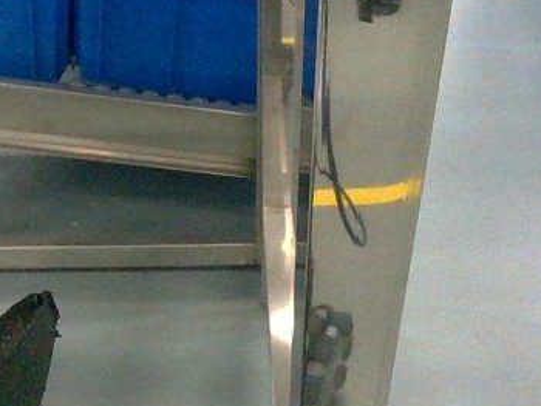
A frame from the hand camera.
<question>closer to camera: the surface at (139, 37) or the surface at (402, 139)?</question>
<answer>The closer one is the surface at (402, 139).</answer>
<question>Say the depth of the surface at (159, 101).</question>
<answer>Roughly 84.4 cm from the viewpoint.</answer>
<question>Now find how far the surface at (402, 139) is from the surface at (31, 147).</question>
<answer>I get 77.5 cm.</answer>
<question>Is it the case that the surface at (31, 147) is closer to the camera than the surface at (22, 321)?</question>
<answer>no</answer>
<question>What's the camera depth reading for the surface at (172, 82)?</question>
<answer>Estimated at 88.6 cm.</answer>
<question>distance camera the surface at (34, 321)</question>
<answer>Depth: 9.4 cm.</answer>
